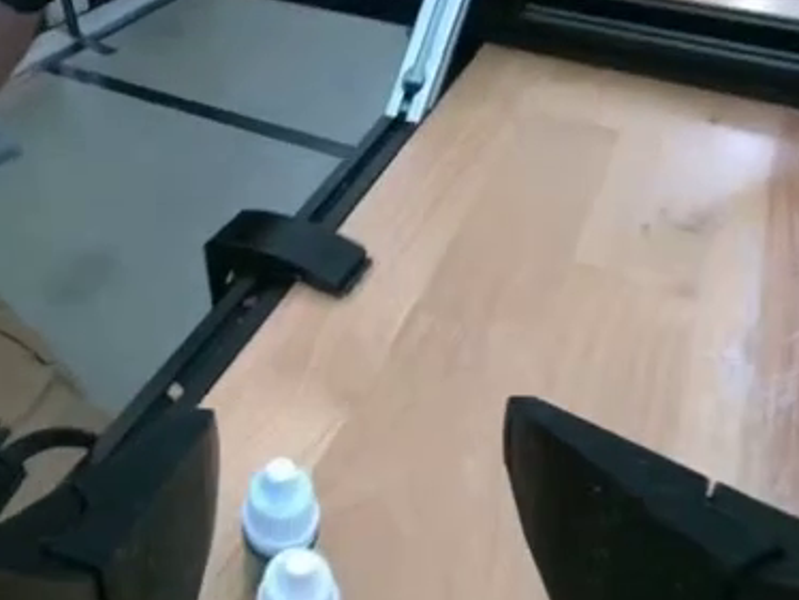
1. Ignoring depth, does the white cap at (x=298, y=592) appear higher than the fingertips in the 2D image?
no
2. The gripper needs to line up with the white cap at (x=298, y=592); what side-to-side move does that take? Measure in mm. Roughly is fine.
left by 11
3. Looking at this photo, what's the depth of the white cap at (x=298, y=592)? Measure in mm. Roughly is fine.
138
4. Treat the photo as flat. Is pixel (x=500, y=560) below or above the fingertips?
below
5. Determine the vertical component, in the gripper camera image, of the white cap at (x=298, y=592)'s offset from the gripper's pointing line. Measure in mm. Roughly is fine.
down by 47
